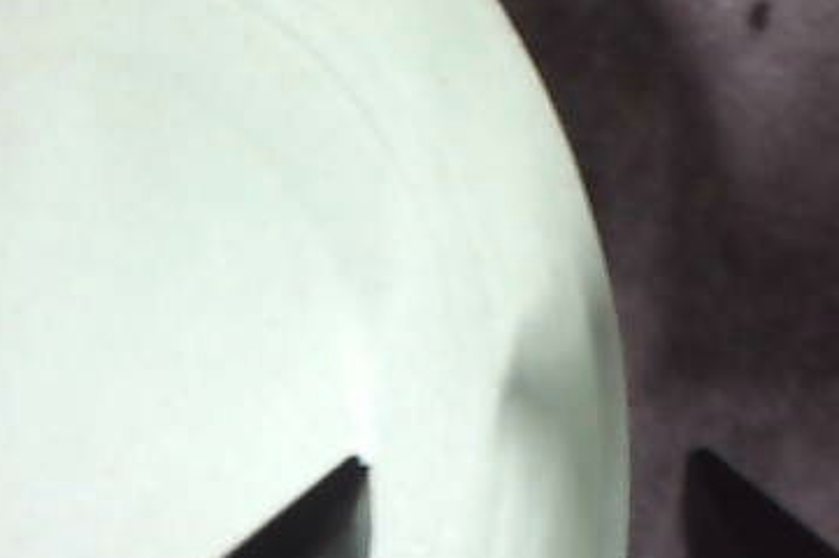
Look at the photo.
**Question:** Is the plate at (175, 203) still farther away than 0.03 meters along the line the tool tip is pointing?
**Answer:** Yes

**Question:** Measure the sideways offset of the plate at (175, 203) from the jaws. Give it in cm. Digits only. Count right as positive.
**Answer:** -5.4

